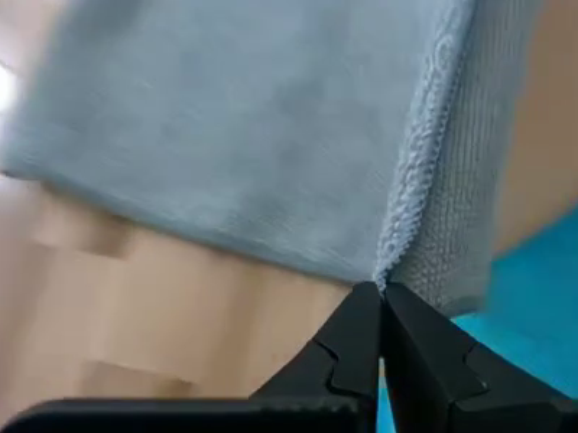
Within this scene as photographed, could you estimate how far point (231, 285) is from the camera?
18.1 cm

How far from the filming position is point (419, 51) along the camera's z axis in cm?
19.2

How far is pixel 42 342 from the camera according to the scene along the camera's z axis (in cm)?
19.0

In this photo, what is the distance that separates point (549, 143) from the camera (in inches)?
6.78

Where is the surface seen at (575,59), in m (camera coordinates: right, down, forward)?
(0.119, -0.065, 0.182)

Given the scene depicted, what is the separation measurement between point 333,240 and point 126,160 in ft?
0.319

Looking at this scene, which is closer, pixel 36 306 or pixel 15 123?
pixel 36 306

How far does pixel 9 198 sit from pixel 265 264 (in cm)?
12.1

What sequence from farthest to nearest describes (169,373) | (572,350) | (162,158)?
(162,158) → (169,373) → (572,350)

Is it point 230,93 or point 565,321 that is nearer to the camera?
point 565,321

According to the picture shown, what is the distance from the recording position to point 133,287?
19.0 cm

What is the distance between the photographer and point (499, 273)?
16.0 cm

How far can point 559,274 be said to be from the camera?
154mm

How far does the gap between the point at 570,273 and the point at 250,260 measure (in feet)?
0.384

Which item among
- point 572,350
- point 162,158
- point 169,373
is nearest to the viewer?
point 572,350

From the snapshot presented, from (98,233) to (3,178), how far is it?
5.8 cm

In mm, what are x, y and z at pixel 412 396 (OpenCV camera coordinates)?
(20, 29, 73)

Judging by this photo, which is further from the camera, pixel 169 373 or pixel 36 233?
pixel 36 233

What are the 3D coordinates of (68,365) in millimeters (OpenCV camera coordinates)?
(-82, 56, 184)

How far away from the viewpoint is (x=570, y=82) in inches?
7.04

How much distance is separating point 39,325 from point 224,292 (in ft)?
0.246

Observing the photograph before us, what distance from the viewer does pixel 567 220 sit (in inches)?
6.31

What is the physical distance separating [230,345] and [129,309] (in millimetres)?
44
